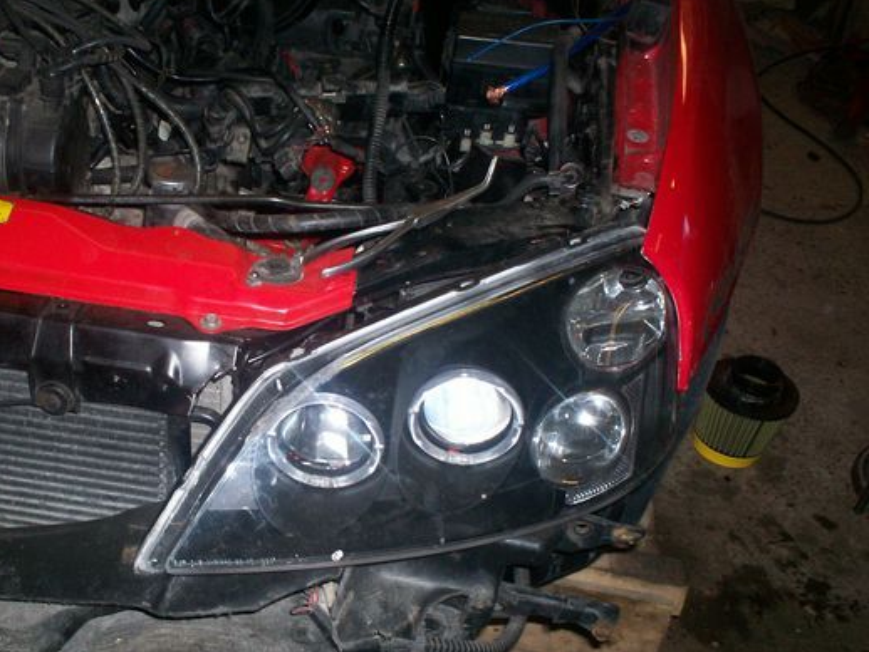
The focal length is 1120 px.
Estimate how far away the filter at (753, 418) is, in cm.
181.5
